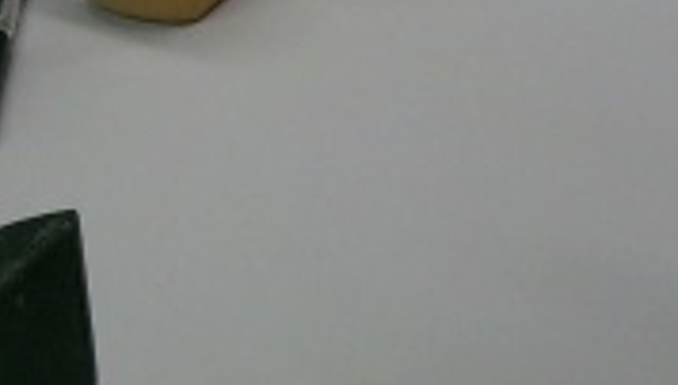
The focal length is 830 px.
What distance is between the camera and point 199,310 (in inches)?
9.82

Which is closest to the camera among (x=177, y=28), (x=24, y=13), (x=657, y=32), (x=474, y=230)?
(x=474, y=230)

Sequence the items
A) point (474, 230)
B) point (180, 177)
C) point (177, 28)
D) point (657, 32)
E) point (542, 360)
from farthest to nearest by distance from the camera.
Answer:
1. point (177, 28)
2. point (657, 32)
3. point (180, 177)
4. point (474, 230)
5. point (542, 360)

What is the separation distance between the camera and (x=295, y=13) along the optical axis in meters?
0.37

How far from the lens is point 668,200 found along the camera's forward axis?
0.26m

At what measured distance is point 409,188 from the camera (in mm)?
276

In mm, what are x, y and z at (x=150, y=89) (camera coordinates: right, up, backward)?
(-76, 42, -338)

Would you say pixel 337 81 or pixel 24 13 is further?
pixel 24 13

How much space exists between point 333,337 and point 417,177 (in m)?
0.07

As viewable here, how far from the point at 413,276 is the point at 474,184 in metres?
0.04

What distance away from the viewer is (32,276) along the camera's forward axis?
8.5cm

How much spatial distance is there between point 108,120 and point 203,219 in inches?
2.98

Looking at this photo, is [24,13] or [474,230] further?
[24,13]

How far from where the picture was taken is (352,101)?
1.033 feet

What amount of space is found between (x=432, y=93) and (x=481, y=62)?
2.6 centimetres

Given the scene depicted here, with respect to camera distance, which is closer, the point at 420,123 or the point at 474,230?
the point at 474,230

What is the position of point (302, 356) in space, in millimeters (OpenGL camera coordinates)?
(-10, -46, -232)

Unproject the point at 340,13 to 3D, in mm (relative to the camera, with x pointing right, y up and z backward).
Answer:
(1, 78, -362)

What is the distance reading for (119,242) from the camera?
27.6cm

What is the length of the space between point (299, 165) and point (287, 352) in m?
0.08

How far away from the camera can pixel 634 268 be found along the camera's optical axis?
9.36 inches

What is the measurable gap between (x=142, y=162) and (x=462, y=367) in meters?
0.14

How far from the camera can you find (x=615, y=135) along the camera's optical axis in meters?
0.28
